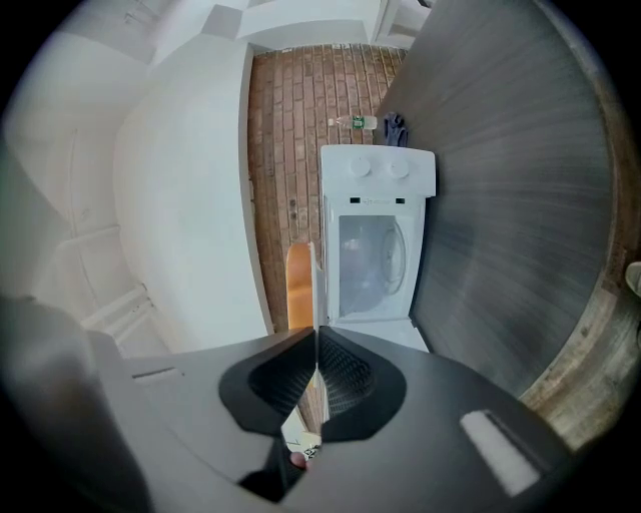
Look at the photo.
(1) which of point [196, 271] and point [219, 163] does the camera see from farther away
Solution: Point [196, 271], by depth.
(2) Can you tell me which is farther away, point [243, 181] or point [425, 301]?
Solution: Point [243, 181], by depth.
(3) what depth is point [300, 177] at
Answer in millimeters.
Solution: 747mm or so.
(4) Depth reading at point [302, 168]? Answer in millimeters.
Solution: 731mm or so.
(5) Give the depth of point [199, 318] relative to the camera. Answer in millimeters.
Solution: Around 962mm.
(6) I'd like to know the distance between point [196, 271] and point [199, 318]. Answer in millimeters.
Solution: ~450mm
